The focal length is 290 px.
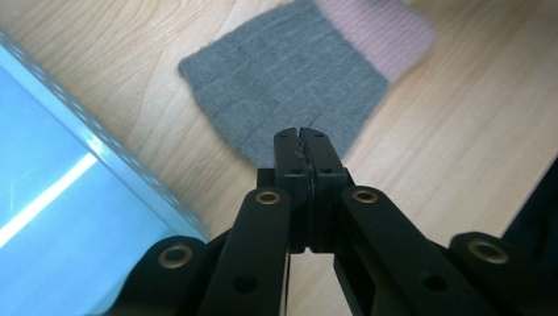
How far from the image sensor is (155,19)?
0.19 m

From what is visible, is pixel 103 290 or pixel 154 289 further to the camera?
pixel 103 290

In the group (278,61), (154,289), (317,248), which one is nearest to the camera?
(154,289)

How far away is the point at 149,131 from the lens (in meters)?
0.18

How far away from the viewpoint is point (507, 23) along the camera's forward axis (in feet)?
0.73

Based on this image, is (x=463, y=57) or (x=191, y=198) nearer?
(x=191, y=198)

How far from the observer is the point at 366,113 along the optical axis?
0.20m

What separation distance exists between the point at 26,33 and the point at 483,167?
0.32m

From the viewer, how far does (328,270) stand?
18.2 cm

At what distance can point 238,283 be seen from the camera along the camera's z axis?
2.09 inches

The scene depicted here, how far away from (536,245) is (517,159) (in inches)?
2.73

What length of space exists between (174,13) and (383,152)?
17.2 centimetres

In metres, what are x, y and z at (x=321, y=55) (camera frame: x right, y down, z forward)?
(0.031, -0.071, 0.198)

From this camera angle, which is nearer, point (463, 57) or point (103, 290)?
point (103, 290)

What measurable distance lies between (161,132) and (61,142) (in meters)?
0.06

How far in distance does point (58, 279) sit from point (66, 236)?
2.4 centimetres

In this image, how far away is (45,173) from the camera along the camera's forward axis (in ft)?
0.55

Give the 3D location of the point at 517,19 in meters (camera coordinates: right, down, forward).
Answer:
(0.191, -0.110, 0.225)

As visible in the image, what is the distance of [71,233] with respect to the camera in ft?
0.54

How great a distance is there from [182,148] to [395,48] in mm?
168

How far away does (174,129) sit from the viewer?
0.18 metres

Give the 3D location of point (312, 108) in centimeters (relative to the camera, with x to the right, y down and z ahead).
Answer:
(2.4, -3.3, 19.5)

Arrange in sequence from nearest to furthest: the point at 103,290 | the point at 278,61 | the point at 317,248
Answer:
the point at 317,248
the point at 103,290
the point at 278,61
